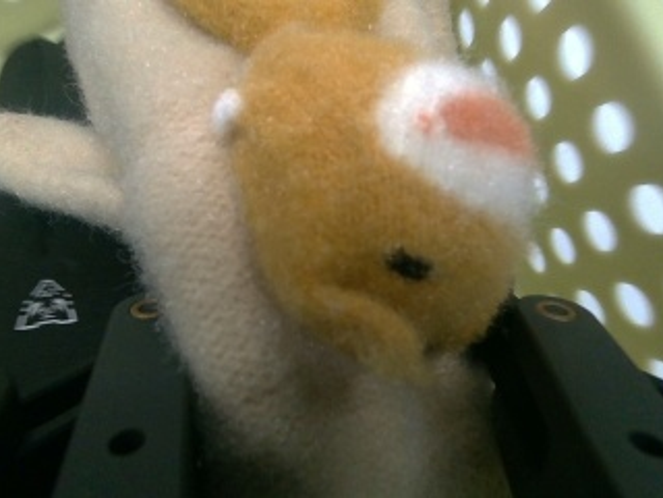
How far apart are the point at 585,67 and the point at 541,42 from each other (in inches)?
0.52

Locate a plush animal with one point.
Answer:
(326, 239)

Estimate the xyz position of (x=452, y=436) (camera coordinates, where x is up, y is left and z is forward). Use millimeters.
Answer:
(-30, -19, 73)

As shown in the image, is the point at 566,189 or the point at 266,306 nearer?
the point at 266,306

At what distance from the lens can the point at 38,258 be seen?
0.391 feet

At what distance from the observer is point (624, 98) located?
7.7 cm

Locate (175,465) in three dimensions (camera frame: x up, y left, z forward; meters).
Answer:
(-0.023, 0.017, 0.047)

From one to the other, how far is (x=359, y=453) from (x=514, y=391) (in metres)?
0.03

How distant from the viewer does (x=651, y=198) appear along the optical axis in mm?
78

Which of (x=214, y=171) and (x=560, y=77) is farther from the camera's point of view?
(x=560, y=77)

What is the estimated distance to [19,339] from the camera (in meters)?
0.10

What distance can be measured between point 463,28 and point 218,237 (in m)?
0.09

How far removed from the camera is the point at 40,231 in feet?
0.40

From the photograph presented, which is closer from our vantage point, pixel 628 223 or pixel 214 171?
pixel 214 171

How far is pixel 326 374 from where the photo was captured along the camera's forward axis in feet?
0.21

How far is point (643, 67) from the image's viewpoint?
7.1cm

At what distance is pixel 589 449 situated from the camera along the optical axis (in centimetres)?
5.2

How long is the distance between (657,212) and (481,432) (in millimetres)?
46
